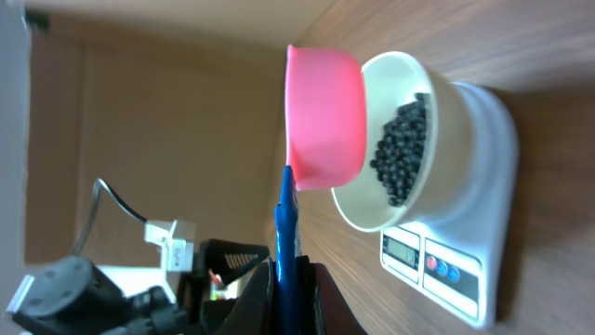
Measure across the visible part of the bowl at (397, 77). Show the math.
Real size: about 12.5 cm
Opposite edges: (388, 226), (428, 68)
Apparent size = sqrt((428 - 388)^2 + (226 - 68)^2) = 163 px
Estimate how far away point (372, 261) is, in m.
0.43
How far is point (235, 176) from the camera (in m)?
1.02
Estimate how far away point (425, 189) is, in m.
0.22
